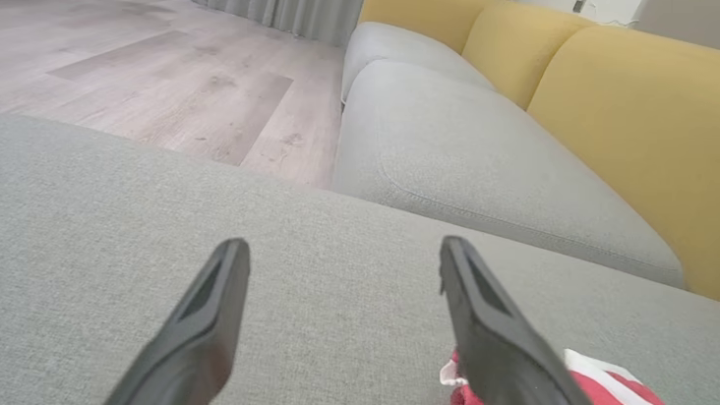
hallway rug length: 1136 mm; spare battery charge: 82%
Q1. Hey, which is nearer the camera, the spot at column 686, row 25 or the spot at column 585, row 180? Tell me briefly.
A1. The spot at column 585, row 180 is nearer.

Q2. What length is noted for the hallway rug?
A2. 1136 mm

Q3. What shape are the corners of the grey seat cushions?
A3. Softly rounded

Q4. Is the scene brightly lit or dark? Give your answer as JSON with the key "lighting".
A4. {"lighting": "bright"}

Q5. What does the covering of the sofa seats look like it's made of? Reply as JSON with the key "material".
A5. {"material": "woven fabric"}

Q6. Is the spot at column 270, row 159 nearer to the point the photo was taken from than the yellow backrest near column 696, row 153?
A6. No

